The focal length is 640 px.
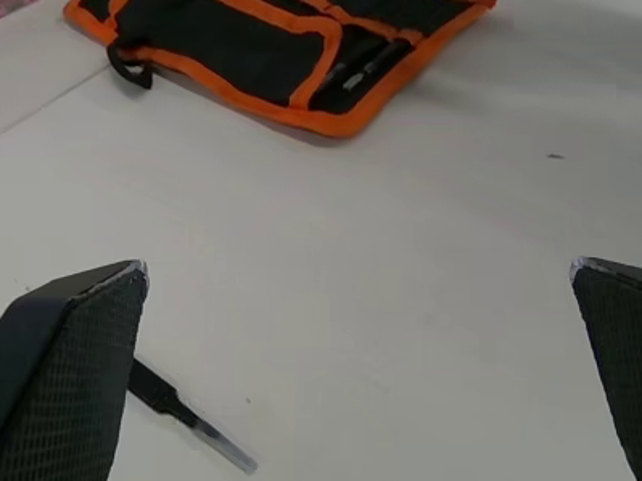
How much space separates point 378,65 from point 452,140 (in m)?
0.060

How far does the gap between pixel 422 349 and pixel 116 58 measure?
226 mm

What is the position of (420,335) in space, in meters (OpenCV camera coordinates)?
(0.035, 0.033, 0.223)

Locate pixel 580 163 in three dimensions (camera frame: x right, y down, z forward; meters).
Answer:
(0.115, -0.034, 0.282)

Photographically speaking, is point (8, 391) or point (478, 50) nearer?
point (8, 391)

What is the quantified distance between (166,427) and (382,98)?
18.0 cm

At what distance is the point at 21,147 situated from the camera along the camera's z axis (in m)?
0.306

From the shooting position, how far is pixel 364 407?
20.7 cm

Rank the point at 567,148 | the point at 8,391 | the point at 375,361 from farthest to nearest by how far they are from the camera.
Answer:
the point at 567,148 > the point at 375,361 > the point at 8,391

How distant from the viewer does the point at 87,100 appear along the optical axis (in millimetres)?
331

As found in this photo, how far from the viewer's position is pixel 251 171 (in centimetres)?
28.5

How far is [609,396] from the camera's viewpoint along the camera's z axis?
9.5cm

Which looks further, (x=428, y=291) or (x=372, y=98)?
(x=372, y=98)

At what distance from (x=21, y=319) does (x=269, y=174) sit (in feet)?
0.705

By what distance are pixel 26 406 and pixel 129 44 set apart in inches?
12.39

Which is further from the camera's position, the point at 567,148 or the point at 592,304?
the point at 567,148

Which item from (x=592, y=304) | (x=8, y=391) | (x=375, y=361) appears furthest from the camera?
(x=375, y=361)

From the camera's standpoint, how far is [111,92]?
1.097 feet

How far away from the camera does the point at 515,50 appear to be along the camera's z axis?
34.4cm

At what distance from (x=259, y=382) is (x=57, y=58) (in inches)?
9.87

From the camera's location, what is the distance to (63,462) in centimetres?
7.0

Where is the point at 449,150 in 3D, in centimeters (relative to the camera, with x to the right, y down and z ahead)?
(5.8, -4.1, 29.0)

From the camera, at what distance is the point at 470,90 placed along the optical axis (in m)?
0.320
